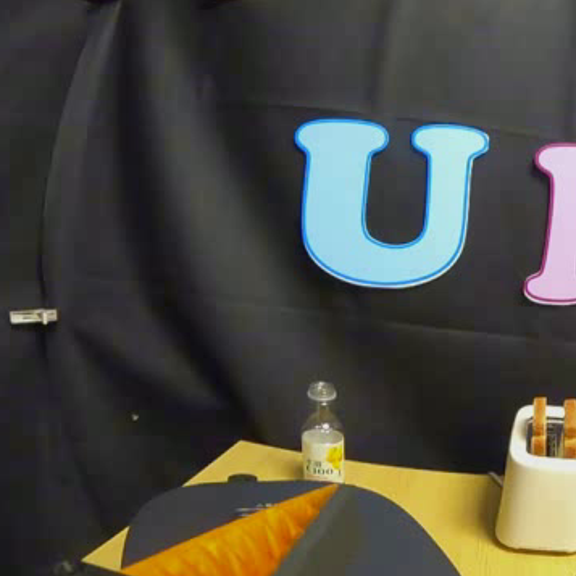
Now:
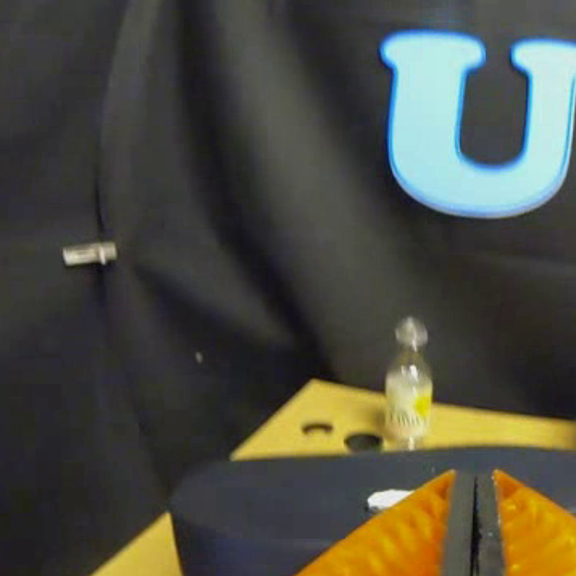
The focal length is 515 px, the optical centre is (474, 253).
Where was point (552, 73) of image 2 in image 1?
[449, 154]
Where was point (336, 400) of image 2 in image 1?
[260, 457]
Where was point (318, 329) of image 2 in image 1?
[243, 393]
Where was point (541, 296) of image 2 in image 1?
[445, 358]
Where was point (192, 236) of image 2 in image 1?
[127, 303]
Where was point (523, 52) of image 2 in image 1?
[423, 135]
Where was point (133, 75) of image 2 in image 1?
[76, 149]
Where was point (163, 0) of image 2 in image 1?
[105, 79]
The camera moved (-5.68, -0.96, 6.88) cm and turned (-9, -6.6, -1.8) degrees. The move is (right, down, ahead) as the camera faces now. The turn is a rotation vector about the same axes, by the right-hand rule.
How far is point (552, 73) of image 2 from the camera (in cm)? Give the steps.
Match in image 1: (449, 154)
Lens distortion: too large to triangulate
Depth ~ 73.9 cm
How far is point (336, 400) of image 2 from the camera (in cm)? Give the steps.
Match in image 1: (260, 457)
Lens distortion: too large to triangulate
Depth ~ 75.8 cm
